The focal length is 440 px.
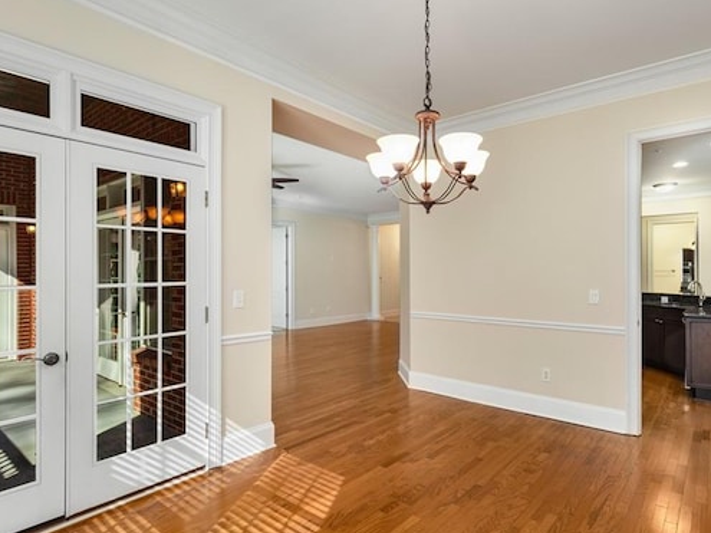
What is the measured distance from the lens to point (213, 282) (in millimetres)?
3037

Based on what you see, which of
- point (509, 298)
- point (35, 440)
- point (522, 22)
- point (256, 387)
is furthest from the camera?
point (509, 298)

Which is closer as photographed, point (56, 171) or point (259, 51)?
point (56, 171)

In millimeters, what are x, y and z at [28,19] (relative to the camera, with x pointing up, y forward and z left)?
(1226, 2303, 1619)

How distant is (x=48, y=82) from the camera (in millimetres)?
2402

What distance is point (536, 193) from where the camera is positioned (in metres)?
4.03

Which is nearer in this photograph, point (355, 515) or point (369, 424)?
point (355, 515)

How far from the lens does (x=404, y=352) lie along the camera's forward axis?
17.8 feet

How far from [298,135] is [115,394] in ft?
8.79

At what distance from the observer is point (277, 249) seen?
10.1 meters

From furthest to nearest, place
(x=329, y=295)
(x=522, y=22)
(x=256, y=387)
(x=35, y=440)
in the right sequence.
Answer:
(x=329, y=295)
(x=256, y=387)
(x=522, y=22)
(x=35, y=440)

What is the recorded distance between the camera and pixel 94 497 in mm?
2509

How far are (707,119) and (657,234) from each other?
5.36 m

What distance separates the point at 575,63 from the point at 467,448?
3019 millimetres

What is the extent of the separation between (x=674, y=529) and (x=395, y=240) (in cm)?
1082

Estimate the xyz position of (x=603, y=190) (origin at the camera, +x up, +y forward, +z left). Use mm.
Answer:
(642, 3621, -2101)

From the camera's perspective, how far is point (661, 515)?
2312 mm

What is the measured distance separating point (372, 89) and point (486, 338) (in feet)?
8.44

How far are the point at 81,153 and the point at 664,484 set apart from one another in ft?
13.0

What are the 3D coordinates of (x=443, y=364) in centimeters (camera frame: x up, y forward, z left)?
(-105, 467, -95)

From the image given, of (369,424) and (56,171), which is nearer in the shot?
(56,171)

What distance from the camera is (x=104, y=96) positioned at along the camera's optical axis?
8.51 feet

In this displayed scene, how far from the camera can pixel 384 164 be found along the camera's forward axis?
2402 mm
